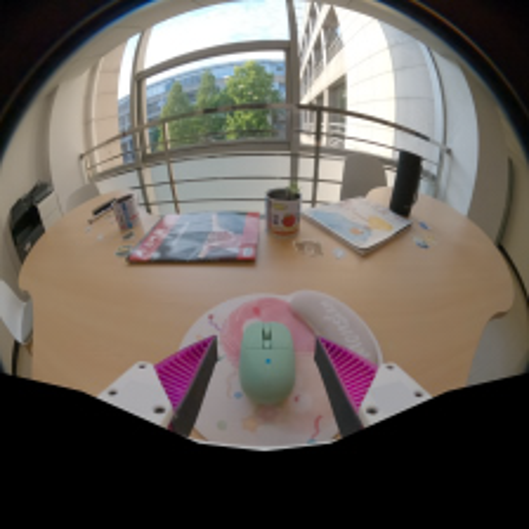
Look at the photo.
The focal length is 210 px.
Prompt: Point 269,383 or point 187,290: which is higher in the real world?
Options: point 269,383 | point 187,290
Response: point 269,383

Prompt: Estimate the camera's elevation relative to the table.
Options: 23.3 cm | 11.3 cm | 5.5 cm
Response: 23.3 cm

